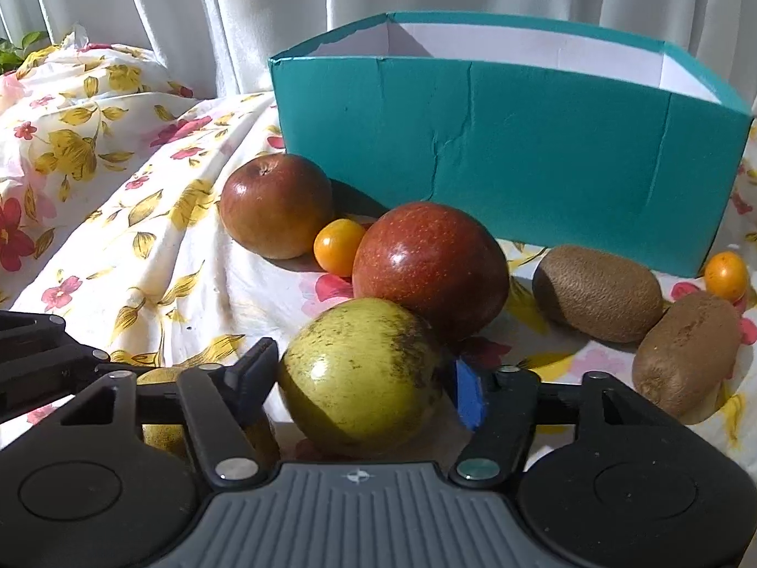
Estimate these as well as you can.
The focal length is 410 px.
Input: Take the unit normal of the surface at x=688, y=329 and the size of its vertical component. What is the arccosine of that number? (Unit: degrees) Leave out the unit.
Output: 11
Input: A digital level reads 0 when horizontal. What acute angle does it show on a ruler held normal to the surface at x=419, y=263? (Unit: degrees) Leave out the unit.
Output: 49
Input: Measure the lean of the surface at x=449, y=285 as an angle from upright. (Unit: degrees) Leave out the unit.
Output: 37
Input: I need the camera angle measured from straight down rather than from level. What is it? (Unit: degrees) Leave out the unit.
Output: 45
